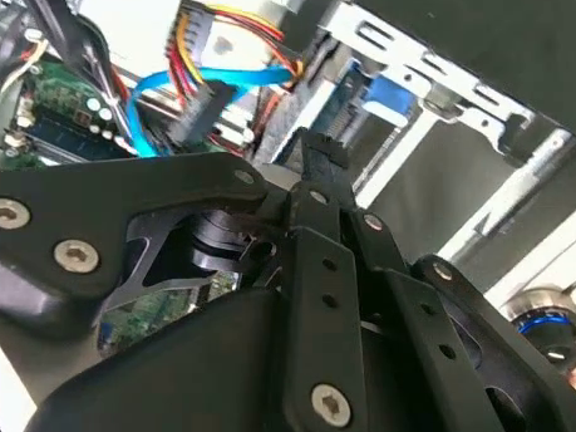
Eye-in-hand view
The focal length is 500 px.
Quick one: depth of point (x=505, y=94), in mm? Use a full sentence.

From where the picture was taken, point (x=505, y=94) is about 167 mm away.

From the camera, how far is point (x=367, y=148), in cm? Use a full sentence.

The distance from the camera to point (x=367, y=148) is 19.9 cm.

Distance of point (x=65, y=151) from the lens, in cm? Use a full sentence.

The range from the camera to point (x=65, y=151) is 32.1 cm.

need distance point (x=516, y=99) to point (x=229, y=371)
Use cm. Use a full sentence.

The 3D distance between point (x=516, y=99) and point (x=229, y=371) comes to 13.9 cm.

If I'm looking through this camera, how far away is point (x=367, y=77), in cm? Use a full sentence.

In camera coordinates, point (x=367, y=77) has a depth of 18.5 cm.

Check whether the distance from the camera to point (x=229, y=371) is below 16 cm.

Yes

